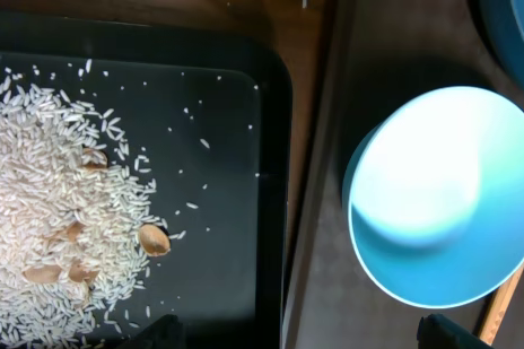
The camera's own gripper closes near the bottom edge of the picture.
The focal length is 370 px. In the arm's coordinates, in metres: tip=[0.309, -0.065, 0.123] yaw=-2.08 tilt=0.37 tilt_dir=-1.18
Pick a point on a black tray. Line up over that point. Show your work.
Black tray: at (215, 281)
Going straight down, the gripper lands at: (248, 224)
Offset right in the image ~ -0.019 m
Offset up in the image ~ -0.035 m
Image right, in the arm's axes = (cos(yaw), sin(yaw)) = (cos(-2.08), sin(-2.08)) = (-0.487, -0.873)
Image up, in the arm's axes = (-sin(yaw), cos(yaw)) = (0.873, -0.487)
Move = offset right * image right + offset up * image up = -0.019 * (-0.487, -0.873) + (-0.035) * (0.873, -0.487) = (-0.021, 0.034) m
Target = tip + move = (0.309, -0.065) + (-0.021, 0.034) = (0.288, -0.031) m
Distance to move = sqrt((-0.021)**2 + 0.034**2) = 0.040 m
Lined up already (within 0.02 m)? 0.040 >= 0.02, so no
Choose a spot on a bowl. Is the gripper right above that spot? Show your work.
Bowl: at (446, 184)
Going straight down, the gripper lands at: (248, 224)
Offset right in the image ~ 0.128 m
Offset up in the image ~ 0.022 m
Image right, in the arm's axes = (cos(yaw), sin(yaw)) = (cos(-2.08), sin(-2.08)) = (-0.487, -0.873)
Image up, in the arm's axes = (-sin(yaw), cos(yaw)) = (0.873, -0.487)
Move = offset right * image right + offset up * image up = 0.128 * (-0.487, -0.873) + 0.022 * (0.873, -0.487) = (-0.043, -0.122) m
Target = tip + move = (0.309, -0.065) + (-0.043, -0.122) = (0.266, -0.187) m
Distance to move = sqrt((-0.043)**2 + (-0.122)**2) = 0.129 m
Lined up (within 0.02 m)? 0.129 >= 0.02, so no
